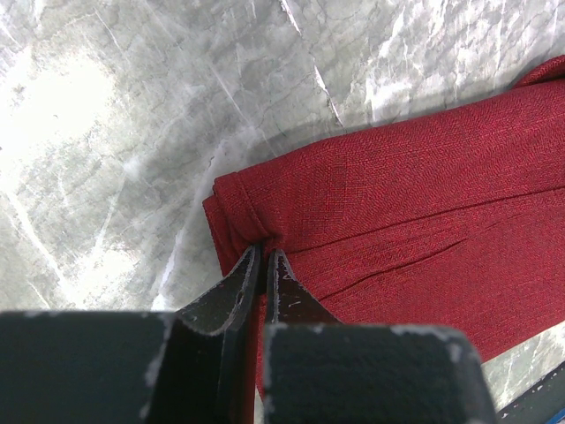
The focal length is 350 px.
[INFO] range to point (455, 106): 16.8 centimeters
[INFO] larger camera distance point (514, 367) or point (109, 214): point (514, 367)
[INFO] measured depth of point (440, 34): 15.2 centimeters
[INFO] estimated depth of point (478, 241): 19.2 centimeters
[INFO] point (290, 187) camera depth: 14.2 centimeters
